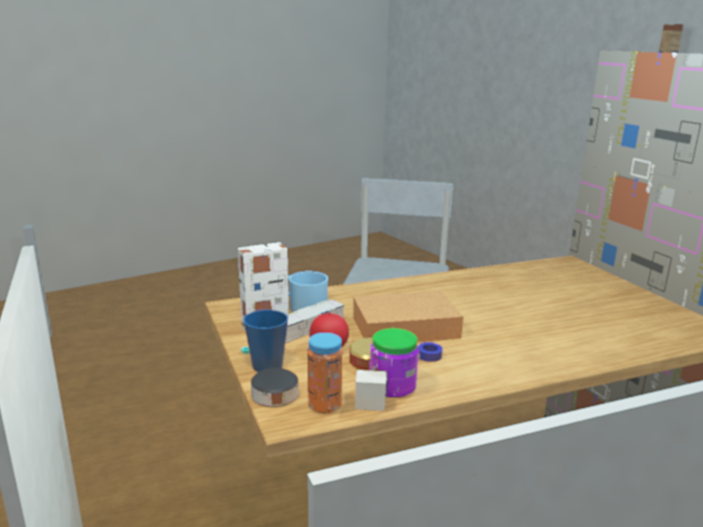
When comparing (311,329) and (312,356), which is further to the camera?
(311,329)

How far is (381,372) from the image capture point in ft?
3.561

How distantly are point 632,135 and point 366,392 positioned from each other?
3.456ft

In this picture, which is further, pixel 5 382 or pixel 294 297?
pixel 294 297

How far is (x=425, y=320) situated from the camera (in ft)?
4.289

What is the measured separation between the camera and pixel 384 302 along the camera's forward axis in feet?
4.551

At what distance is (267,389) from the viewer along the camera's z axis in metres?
1.066

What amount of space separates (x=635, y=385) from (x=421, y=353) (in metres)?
0.795

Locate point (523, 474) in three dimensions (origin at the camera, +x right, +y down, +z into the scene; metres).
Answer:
(0.228, 0.281, 0.823)

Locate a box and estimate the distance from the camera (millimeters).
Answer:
[263,279], 1311 millimeters

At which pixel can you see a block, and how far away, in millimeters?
(370, 390), 1059 millimeters

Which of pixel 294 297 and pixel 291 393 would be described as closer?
pixel 291 393

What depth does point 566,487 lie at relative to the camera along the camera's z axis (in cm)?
86.6

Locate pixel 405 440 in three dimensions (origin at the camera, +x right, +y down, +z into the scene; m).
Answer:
(0.210, 0.691, 2.413)

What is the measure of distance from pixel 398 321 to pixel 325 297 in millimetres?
226

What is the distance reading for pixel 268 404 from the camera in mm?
1070

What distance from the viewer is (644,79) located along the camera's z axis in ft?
5.150

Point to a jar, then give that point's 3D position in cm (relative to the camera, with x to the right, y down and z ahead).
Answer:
(324, 373), at (-4.4, 18.3, 102.8)

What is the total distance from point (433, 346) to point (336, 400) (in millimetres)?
297

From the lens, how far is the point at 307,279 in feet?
4.922

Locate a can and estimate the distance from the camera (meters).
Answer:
(274, 387), 1.073 meters
